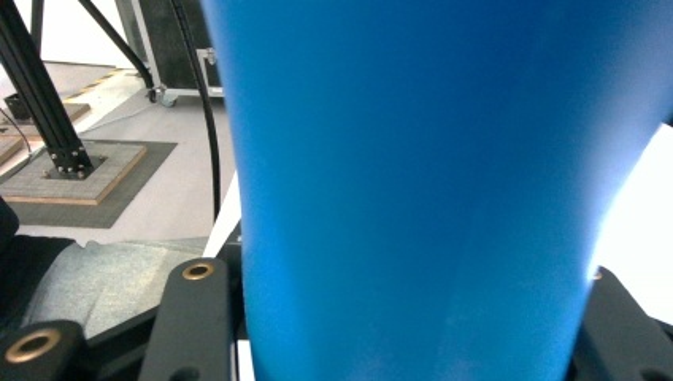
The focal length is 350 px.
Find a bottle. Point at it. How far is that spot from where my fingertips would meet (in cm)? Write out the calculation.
Where the fingertips would meet: pixel (363, 210), depth: about 11.2 cm
Bottle: pixel (421, 183), depth: about 4.6 cm
Ahead = object depth - fingertip depth = 4.6 - 11.2 = -6.6 cm
Right of the fingertips: about 0.3 cm
Down from the fingertips: about -0.7 cm
Straight-line distance = sqrt(ahead^2 + right^2 + down^2) = sqrt((-6.6)^2 + 0.3^2 + (-0.7)^2) = 6.6 cm
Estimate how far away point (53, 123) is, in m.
1.266
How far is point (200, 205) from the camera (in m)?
1.305
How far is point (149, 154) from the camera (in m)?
1.587
